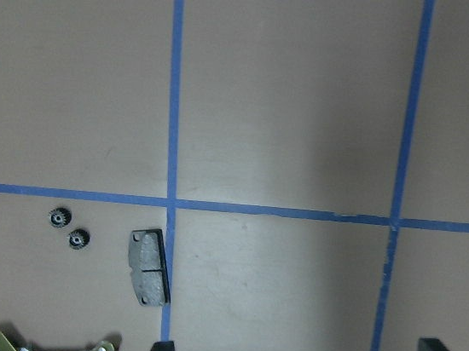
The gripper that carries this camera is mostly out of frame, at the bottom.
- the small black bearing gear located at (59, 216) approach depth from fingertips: 27.6 cm
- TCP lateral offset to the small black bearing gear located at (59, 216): 23.9 cm to the left
